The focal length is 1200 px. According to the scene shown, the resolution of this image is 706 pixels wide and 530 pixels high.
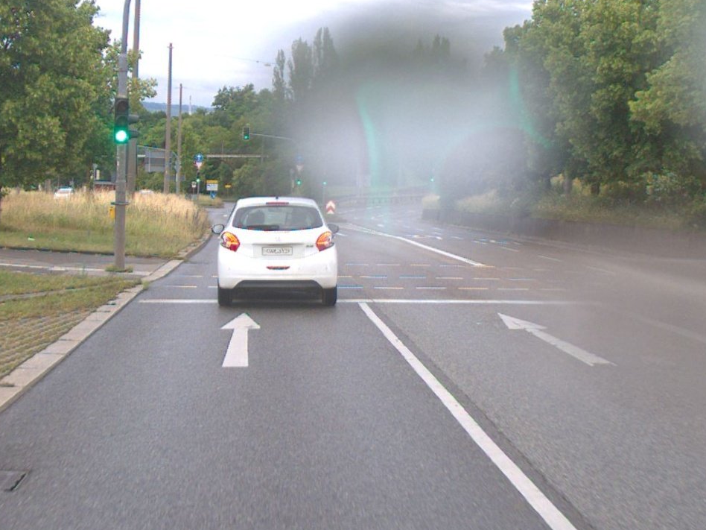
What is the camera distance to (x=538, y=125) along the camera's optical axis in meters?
50.4

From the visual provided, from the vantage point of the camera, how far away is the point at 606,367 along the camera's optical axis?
10683mm

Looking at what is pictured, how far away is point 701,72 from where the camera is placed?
31306mm

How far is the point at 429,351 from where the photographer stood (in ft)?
38.3

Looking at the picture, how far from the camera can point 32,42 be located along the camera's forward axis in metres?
29.9

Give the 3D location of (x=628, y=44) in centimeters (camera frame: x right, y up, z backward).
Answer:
(897, 686, -3957)

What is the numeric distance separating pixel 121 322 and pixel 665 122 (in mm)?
29966

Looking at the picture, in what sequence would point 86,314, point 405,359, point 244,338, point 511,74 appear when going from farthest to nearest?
1. point 511,74
2. point 86,314
3. point 244,338
4. point 405,359

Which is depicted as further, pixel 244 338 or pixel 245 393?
pixel 244 338

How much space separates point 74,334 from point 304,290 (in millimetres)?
4258

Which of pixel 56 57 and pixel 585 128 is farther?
pixel 585 128

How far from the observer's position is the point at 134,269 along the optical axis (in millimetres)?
22368

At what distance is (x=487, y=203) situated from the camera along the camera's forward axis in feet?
223

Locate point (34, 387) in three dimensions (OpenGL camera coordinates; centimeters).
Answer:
(-253, -93, -947)

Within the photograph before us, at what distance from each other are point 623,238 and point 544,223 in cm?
1181

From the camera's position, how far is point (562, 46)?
139 feet

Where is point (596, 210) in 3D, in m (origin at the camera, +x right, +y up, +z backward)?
(9.05, 1.94, -45.32)

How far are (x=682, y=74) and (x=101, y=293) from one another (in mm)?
20850

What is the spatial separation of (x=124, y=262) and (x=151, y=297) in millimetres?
5288

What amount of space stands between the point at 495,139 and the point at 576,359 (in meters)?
49.8

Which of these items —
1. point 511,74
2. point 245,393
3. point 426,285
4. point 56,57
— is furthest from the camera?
point 511,74

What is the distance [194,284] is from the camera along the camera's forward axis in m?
19.8

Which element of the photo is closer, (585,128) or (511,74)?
(585,128)
